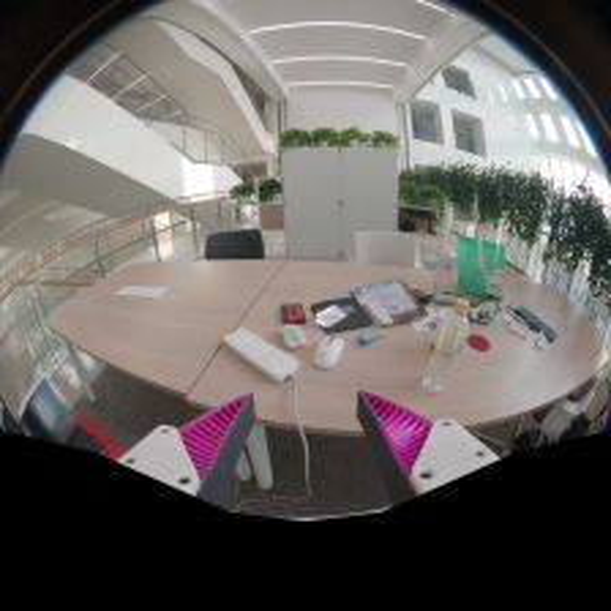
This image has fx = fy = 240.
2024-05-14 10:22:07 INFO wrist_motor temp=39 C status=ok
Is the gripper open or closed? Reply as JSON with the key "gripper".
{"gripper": "open"}
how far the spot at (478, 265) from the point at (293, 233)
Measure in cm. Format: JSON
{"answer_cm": 273.1}
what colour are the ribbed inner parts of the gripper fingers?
Magenta
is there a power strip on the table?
Yes, there is.
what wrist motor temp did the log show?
39 C
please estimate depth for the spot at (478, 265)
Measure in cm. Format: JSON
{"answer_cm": 83.2}
